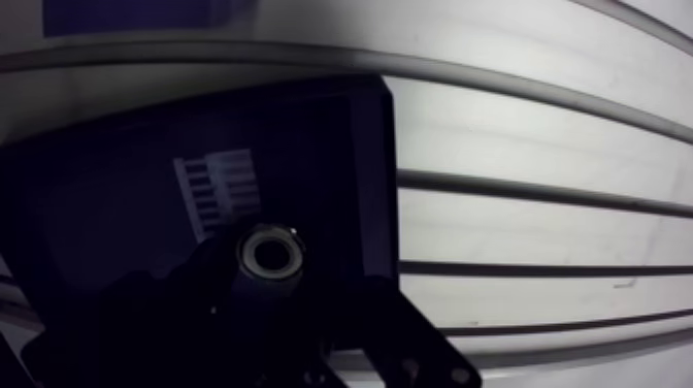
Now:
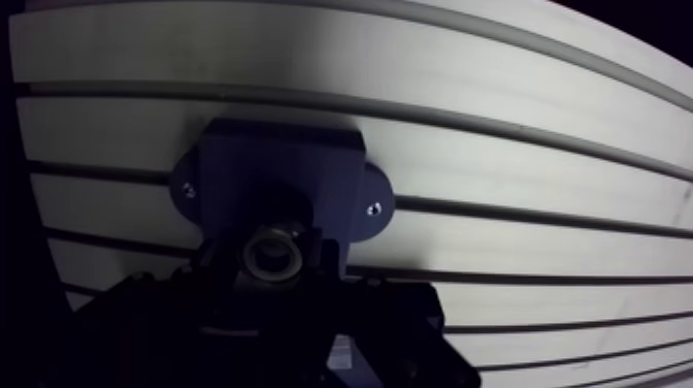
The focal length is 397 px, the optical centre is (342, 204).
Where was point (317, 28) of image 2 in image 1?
out of view
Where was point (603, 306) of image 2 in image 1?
[651, 173]
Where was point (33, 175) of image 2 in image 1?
out of view
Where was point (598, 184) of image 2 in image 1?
out of view
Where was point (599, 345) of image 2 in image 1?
[649, 247]
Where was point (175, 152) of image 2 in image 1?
out of view
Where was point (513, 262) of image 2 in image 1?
[506, 51]
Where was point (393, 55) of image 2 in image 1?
out of view
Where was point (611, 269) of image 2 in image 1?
[654, 103]
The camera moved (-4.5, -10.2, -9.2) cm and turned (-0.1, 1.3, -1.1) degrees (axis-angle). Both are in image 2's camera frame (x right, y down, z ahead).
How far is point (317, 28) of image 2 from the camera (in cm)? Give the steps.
Match in image 1: out of view, so can't triangulate
Depth ≈ 16.8 cm
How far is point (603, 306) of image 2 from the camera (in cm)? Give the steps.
Match in image 1: (651, 173)
Lens distortion: too large to triangulate
Depth ≈ 27.4 cm
